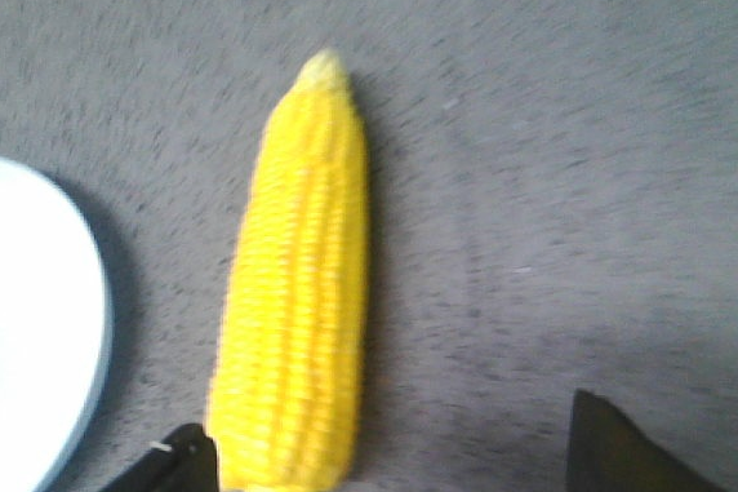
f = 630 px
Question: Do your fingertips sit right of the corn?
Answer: yes

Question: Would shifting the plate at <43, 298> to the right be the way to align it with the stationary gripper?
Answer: yes

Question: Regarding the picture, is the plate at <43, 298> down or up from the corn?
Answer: up

